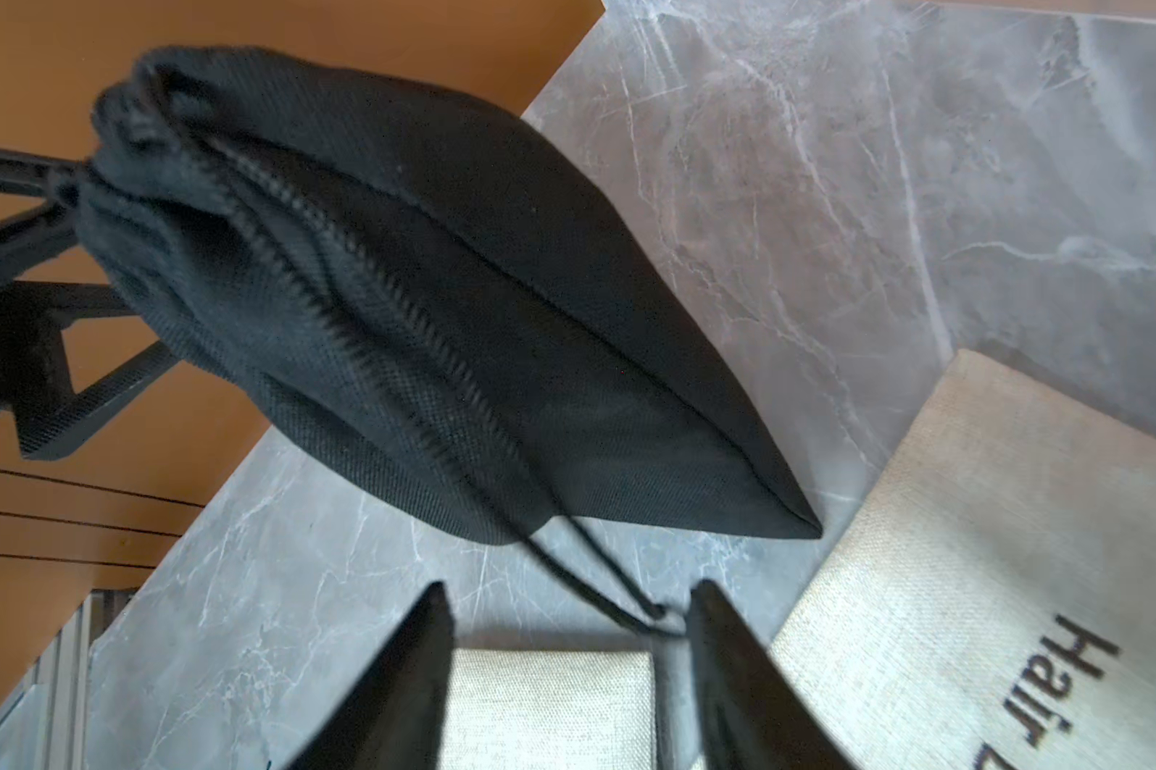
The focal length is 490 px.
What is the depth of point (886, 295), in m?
0.209
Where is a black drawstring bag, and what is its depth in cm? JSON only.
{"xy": [342, 229], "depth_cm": 7.9}
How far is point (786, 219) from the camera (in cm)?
24.8
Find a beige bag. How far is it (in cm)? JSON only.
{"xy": [1038, 616], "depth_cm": 14.6}
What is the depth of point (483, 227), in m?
0.094
